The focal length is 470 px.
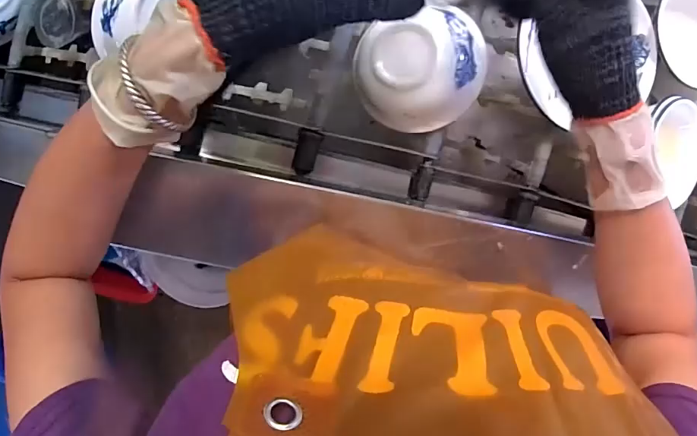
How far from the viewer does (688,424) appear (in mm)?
195

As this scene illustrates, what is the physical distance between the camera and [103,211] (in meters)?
0.26

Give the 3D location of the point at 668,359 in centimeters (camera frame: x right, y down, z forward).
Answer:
(21.7, 10.2, 25.9)

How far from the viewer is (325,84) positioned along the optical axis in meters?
0.35

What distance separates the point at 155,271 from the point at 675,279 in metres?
0.96

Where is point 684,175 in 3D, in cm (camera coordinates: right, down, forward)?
(33.6, -4.7, 38.3)

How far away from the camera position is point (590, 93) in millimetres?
234

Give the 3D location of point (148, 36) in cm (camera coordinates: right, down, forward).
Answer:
(-10.3, -8.5, 20.2)

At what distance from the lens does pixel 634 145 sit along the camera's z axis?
0.24 meters

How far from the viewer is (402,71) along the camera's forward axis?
0.34m

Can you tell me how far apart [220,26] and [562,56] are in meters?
0.18

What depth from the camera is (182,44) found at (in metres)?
0.20

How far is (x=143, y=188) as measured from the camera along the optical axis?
14.98 inches

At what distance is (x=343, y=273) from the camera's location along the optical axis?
0.27 metres
